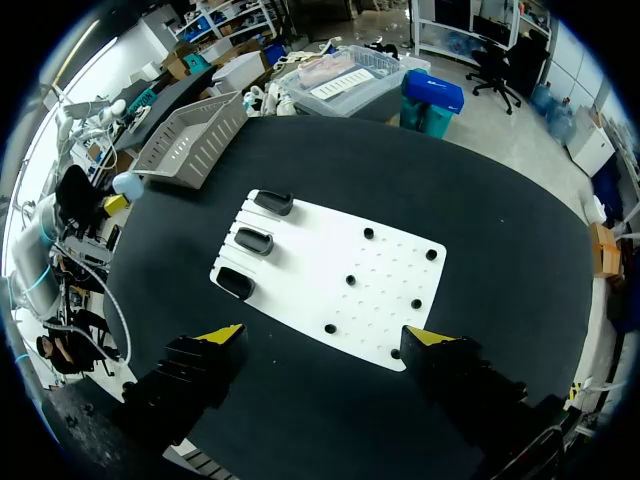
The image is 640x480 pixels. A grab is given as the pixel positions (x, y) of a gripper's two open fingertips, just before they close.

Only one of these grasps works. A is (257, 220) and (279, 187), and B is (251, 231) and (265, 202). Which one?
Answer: A

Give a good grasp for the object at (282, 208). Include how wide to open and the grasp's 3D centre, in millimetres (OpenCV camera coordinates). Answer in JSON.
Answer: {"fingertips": [[271, 221], [285, 192]], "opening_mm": 48, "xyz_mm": [-64, -62, 286]}

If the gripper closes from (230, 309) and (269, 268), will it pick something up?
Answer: Yes

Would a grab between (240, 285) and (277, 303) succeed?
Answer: No

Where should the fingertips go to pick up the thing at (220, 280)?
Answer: [[236, 301], [250, 267]]

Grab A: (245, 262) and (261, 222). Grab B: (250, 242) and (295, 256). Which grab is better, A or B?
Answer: A

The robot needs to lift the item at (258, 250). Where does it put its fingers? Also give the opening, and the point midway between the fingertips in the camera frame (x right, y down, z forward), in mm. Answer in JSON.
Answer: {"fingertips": [[252, 260], [267, 228]], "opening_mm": 48, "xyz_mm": [-87, -9, 275]}

